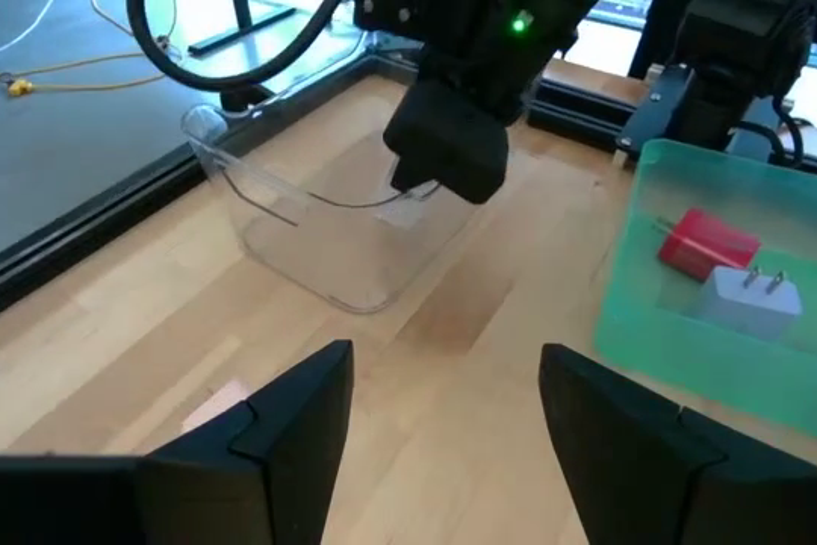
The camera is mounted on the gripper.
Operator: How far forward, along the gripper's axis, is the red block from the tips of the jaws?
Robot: 10.0 inches
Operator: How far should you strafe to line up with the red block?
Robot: 8.6 inches to the right
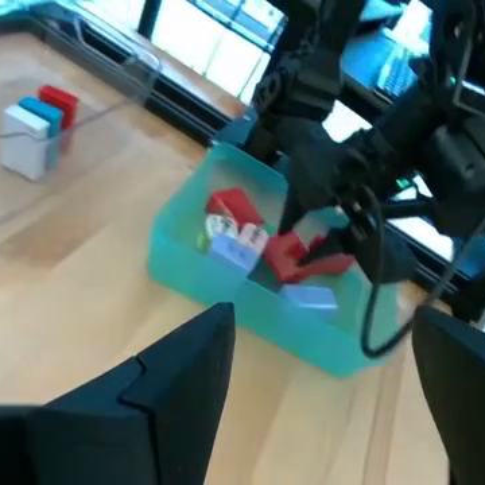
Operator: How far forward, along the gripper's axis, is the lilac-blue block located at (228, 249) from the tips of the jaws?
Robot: 11.6 inches
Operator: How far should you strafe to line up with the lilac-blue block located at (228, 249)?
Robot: 2.4 inches to the left
